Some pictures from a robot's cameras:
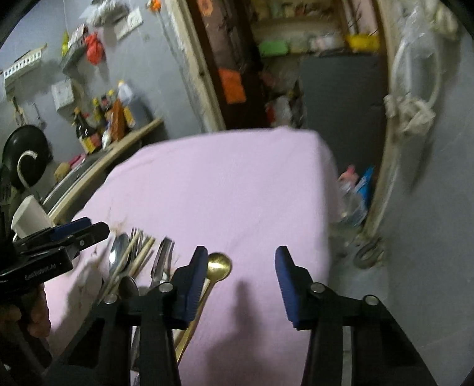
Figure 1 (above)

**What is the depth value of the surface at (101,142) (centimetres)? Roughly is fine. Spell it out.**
Seventy-five centimetres.

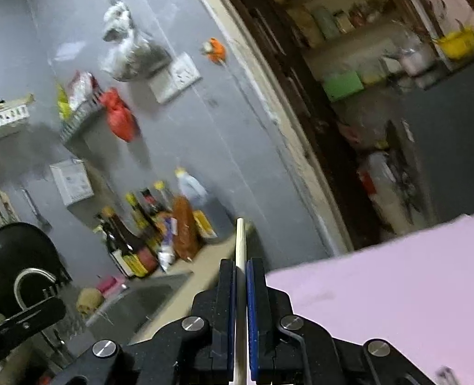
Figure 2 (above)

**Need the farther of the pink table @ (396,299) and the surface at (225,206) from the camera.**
The surface at (225,206).

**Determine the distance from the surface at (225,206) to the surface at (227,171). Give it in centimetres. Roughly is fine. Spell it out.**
Twelve centimetres.

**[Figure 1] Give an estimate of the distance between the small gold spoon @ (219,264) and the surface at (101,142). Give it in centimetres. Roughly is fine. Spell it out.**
Ninety-four centimetres.

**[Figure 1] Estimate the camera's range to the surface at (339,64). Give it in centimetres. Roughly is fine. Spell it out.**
Sixty-six centimetres.

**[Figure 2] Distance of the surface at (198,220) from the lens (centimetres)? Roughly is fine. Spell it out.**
Eighty-five centimetres.

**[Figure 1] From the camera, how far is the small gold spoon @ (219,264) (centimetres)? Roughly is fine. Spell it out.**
Sixteen centimetres.

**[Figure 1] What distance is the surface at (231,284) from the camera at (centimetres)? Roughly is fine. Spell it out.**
Fifteen centimetres.

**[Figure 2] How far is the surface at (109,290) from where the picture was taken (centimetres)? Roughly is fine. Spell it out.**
Ninety centimetres.

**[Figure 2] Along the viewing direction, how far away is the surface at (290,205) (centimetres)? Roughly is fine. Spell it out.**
Eighty-two centimetres.

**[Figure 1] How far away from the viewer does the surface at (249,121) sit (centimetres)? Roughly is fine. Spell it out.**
One hundred forty-four centimetres.

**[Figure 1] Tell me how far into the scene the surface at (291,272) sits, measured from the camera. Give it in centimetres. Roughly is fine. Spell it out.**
Nine centimetres.

